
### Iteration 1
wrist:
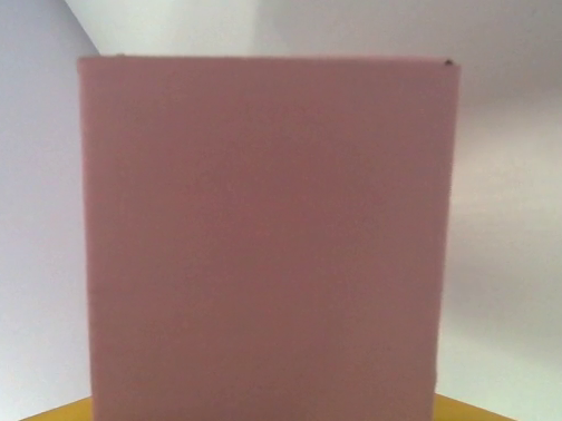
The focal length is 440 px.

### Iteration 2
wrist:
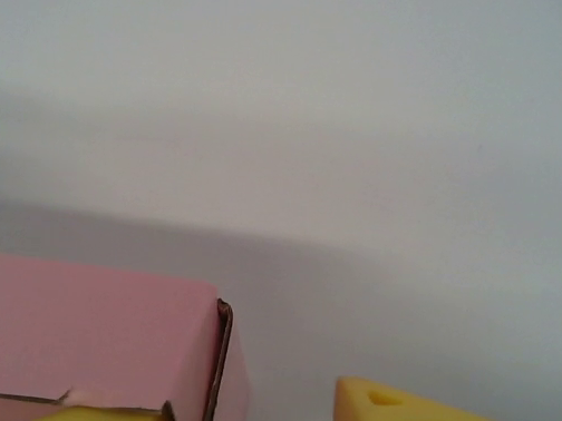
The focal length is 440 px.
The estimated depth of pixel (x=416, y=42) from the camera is 283 mm.
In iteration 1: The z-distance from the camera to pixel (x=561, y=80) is 97 mm.
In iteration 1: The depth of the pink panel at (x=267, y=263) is 51 mm.
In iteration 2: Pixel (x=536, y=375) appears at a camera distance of 185 mm.
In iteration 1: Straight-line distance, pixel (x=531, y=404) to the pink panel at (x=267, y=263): 191 mm.
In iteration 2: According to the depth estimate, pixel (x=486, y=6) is 300 mm from the camera.
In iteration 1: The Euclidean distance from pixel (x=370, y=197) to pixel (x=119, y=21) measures 426 mm.
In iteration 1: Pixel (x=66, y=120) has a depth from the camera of 652 mm.
